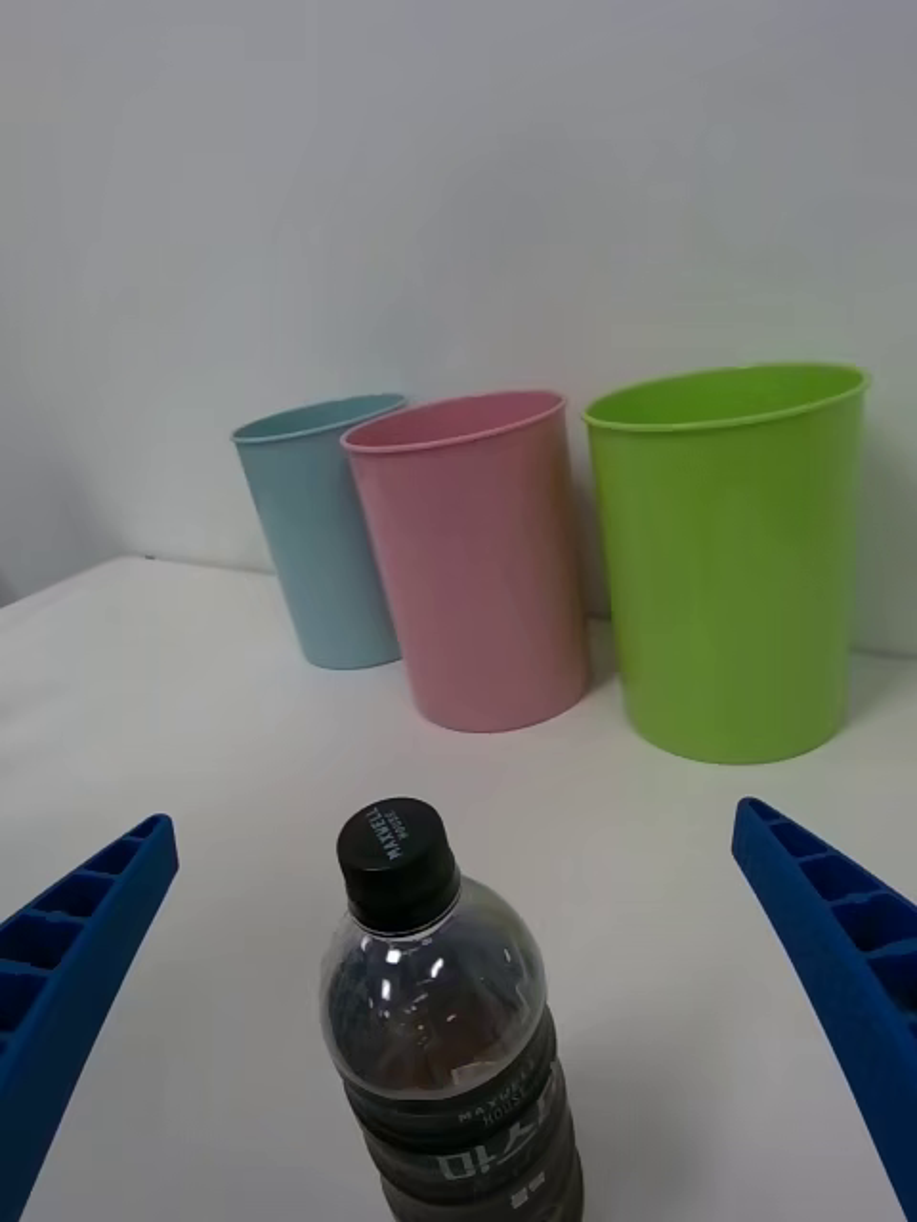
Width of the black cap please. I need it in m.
about 0.030m
